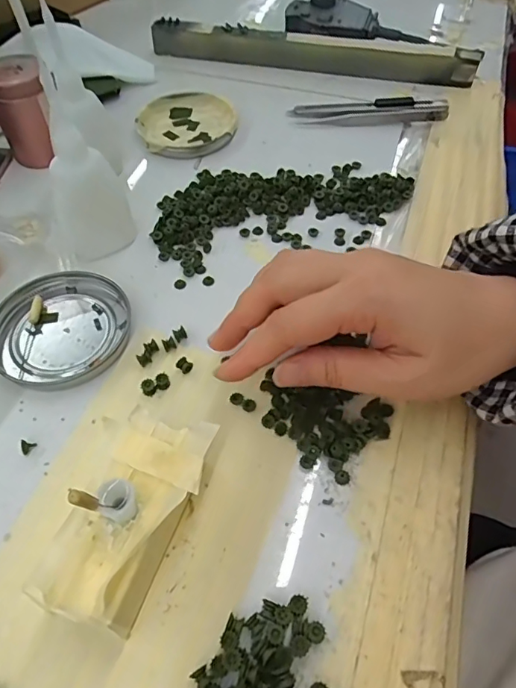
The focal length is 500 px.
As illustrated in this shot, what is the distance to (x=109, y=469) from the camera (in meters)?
0.210

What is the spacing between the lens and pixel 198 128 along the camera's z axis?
1.340 feet

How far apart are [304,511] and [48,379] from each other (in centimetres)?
15.4

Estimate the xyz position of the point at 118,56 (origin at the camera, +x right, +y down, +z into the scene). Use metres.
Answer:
(-0.129, -0.266, 0.459)

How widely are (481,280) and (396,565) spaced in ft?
0.436

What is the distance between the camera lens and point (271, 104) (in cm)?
42.5

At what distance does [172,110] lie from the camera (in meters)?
0.422

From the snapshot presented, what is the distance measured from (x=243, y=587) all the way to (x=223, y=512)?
3.4 cm

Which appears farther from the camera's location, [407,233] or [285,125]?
[285,125]

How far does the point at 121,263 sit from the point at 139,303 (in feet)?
0.125

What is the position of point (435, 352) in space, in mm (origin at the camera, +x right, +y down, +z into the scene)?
(76, 4, 212)

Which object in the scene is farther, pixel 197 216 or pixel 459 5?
pixel 459 5

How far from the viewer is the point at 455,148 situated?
0.382 m

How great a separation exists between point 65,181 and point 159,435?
6.45 inches

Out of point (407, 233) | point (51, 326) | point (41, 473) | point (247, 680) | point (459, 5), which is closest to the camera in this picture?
point (247, 680)

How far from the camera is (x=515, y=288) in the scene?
22.6cm

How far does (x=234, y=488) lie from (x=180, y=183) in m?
0.234

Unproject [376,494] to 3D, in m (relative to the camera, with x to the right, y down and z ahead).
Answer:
(0.056, 0.071, 0.235)

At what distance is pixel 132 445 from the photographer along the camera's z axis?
0.215 m

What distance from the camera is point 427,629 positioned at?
0.666ft

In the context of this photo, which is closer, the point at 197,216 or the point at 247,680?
the point at 247,680

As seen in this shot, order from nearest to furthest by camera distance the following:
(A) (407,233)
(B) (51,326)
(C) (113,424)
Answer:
(C) (113,424), (B) (51,326), (A) (407,233)

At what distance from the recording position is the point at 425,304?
210 millimetres
